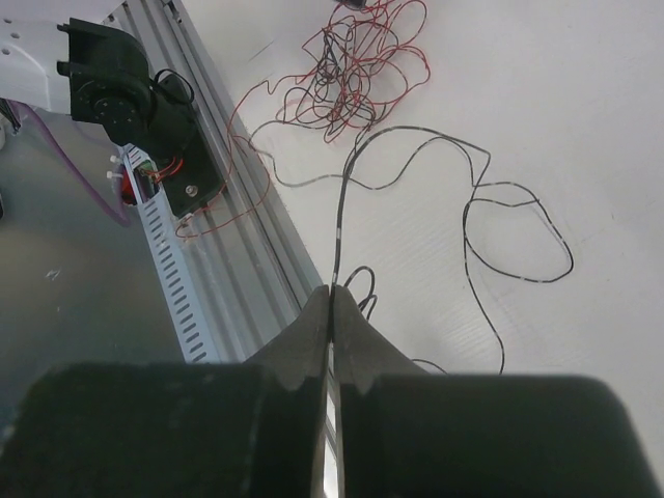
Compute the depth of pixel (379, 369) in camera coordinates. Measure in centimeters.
7.7 centimeters
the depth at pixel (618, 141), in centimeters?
31.5 centimeters
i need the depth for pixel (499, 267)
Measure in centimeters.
32.3 centimeters
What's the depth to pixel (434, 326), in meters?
0.330 meters
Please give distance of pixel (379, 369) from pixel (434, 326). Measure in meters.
0.266 meters
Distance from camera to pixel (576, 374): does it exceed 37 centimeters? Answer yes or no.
no
